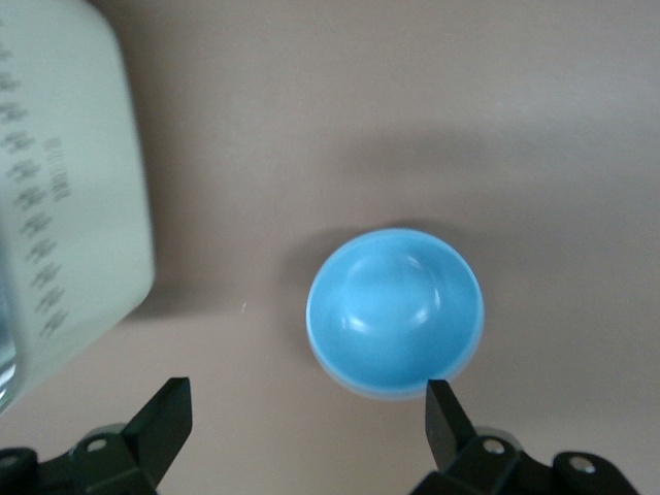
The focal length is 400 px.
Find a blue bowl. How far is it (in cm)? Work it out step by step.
Pixel: (395, 301)
Opposite edges: (306, 314), (483, 314)
Apparent size = 483 − 306 = 177 px
Actual size ≈ 14.2 cm
Depth = focal length × actual size ÷ apparent size = 400 × 14.2 ÷ 177 = 32.1 cm
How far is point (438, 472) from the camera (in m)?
0.09
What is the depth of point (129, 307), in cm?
30.1
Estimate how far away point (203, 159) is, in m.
0.33
